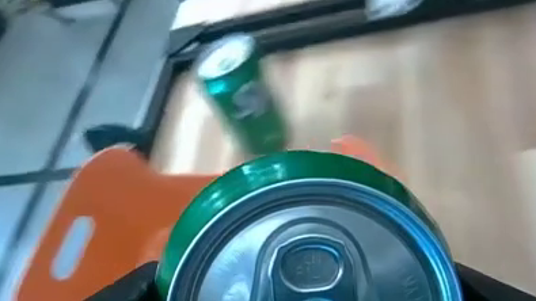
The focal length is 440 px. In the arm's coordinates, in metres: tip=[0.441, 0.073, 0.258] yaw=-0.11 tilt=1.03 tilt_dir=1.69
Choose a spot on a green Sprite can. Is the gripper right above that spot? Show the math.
Green Sprite can: pixel (307, 279)
Spot straight below the gripper: (309, 283)
Gap right in the image ≈ 0.008 m
Gap up in the image ≈ -0.013 m
Image right, in the arm's axes = (cos(yaw), sin(yaw)) = (cos(-0.11), sin(-0.11)) = (0.994, -0.110)
Image up, in the arm's axes = (-sin(yaw), cos(yaw)) = (0.110, 0.994)
Move = gap right × image right + gap up × image up = 0.008 × (0.994, -0.110) + (-0.013) × (0.110, 0.994) = (0.007, -0.014) m
New position = tip + move = (0.441, 0.073) + (0.007, -0.014) = (0.448, 0.059) m
Distance to move = √(0.007² + (-0.014)²) = 0.016 m
Lined up (within 0.02 m)? 0.016 < 0.02, so yes
